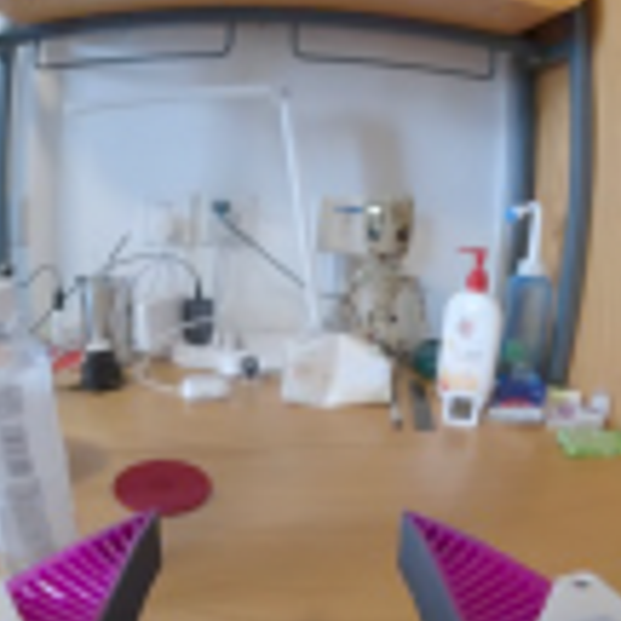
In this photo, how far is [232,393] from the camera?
23.94 inches

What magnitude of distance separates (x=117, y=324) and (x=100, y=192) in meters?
0.24

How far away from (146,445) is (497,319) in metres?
0.42

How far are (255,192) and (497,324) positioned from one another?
408 millimetres

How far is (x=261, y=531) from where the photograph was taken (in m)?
0.36

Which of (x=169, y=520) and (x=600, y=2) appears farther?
(x=600, y=2)

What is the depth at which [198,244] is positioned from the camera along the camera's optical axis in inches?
30.13

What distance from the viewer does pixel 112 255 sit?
75.0 centimetres

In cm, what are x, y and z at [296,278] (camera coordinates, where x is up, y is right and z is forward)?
(4.9, -2.2, 77.9)

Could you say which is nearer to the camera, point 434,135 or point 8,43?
point 8,43

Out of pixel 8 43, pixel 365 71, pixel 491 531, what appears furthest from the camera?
pixel 365 71

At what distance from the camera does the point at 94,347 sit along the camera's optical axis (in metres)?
0.59

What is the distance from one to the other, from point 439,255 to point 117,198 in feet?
1.72

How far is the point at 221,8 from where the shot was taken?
57.4 cm

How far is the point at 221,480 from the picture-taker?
0.43m

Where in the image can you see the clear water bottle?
[8,428]

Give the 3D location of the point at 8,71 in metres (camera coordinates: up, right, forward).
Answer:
(0.396, -0.483, 0.641)

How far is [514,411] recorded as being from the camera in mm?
543
